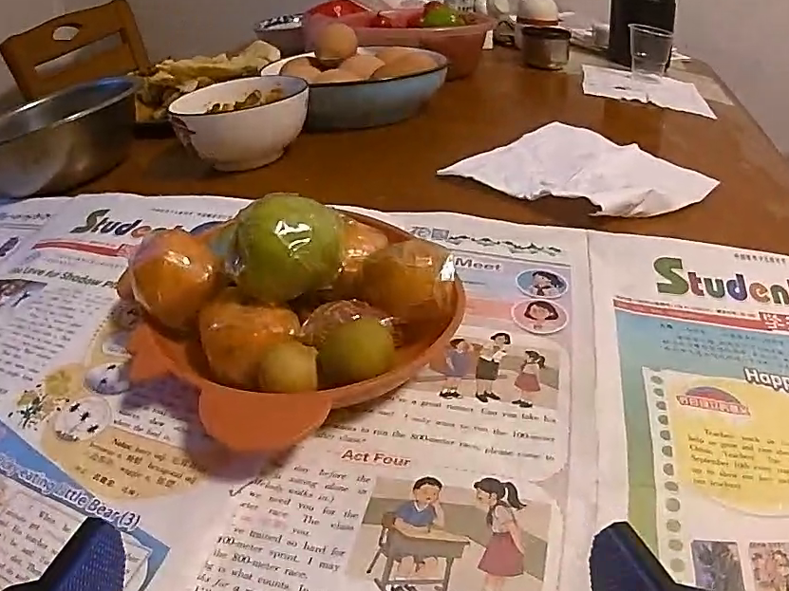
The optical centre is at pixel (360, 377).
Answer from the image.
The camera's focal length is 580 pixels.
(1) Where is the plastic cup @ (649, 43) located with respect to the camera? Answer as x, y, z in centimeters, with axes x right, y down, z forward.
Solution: (39.4, -43.3, 61.9)
